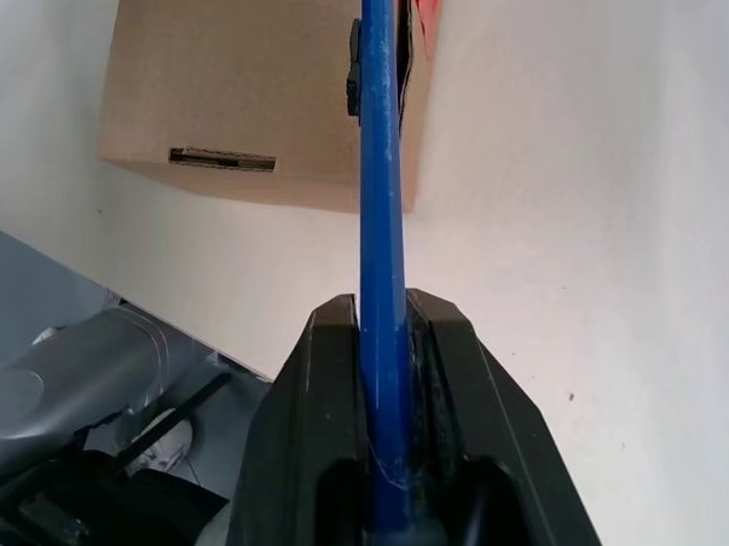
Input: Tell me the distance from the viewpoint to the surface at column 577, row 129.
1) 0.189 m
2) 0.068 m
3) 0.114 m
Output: 1) 0.189 m
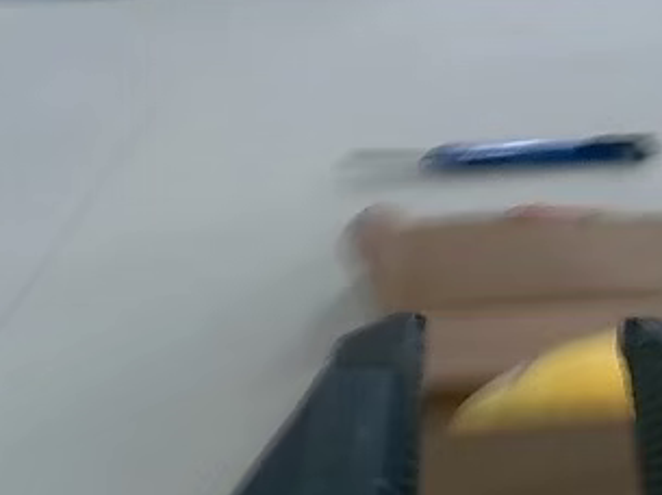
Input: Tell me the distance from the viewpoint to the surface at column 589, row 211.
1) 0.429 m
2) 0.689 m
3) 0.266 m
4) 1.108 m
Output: 1) 0.429 m
